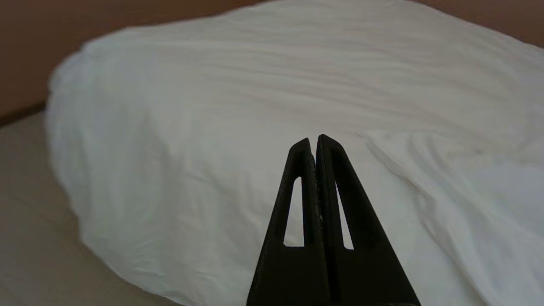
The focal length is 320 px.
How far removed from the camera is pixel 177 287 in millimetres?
640

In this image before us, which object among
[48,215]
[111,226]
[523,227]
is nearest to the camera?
[523,227]

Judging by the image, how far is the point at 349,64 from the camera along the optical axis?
90.4 centimetres

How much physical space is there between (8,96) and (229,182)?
3.813ft

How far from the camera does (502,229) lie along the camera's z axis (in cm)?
47.9

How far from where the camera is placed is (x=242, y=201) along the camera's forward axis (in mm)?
571

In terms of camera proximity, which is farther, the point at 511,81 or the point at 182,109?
the point at 511,81

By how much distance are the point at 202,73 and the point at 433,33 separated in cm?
100.7

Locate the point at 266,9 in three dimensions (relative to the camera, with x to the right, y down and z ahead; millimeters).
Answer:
(-17, -470, 1073)

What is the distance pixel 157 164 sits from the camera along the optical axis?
64.1 centimetres

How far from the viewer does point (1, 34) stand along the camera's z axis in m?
1.170

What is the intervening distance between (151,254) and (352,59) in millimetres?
727

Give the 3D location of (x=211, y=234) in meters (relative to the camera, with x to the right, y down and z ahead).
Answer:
(-0.112, 0.152, 0.601)

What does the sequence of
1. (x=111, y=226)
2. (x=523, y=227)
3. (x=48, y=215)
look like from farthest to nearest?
(x=48, y=215), (x=111, y=226), (x=523, y=227)

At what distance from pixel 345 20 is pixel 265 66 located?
0.530 meters

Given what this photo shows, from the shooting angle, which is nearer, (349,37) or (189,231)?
(189,231)

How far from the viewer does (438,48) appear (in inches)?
45.54

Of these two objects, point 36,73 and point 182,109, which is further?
point 36,73

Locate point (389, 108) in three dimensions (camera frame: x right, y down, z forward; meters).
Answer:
(0.278, -0.105, 0.761)

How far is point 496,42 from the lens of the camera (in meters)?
1.360

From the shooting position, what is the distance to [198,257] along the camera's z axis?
611 mm

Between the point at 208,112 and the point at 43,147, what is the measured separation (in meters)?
0.867

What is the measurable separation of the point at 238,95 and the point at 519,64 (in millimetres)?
1184
